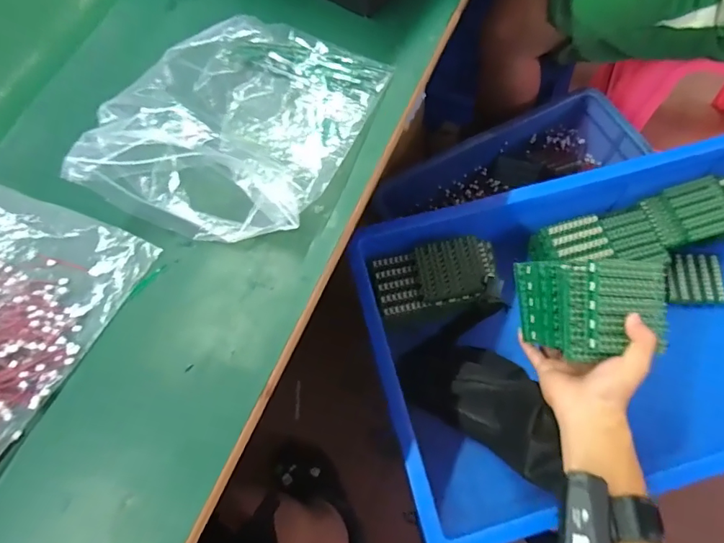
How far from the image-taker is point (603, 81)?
119.1 centimetres

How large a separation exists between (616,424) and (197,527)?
349mm

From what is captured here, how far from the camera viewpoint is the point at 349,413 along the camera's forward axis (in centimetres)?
100.4

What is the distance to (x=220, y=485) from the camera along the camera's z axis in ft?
1.06

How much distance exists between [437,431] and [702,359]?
0.42 metres

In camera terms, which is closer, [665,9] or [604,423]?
[604,423]

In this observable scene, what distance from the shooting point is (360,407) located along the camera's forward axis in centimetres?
99.2

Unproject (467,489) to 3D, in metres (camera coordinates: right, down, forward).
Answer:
(0.139, 0.286, 0.643)

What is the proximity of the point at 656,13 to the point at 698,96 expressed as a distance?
2.454 ft

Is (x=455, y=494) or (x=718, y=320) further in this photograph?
(x=718, y=320)

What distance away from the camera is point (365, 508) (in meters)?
0.91

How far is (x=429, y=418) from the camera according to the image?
0.69 metres

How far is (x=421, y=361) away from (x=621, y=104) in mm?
695

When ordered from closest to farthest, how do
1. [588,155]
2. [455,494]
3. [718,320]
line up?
[455,494], [718,320], [588,155]

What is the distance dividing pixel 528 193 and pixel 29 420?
1.959ft

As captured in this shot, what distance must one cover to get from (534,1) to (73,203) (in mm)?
711

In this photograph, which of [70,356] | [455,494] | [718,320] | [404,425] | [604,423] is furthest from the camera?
[718,320]

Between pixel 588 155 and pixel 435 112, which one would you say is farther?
pixel 435 112

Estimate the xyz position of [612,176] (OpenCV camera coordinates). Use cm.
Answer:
(36.0, -13.5, 68.8)

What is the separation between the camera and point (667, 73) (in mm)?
893

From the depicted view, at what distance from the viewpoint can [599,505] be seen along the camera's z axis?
37.1 centimetres

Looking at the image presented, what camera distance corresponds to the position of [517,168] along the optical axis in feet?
3.04

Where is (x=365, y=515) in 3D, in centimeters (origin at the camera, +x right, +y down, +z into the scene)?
(0.8, 44.5, 90.0)
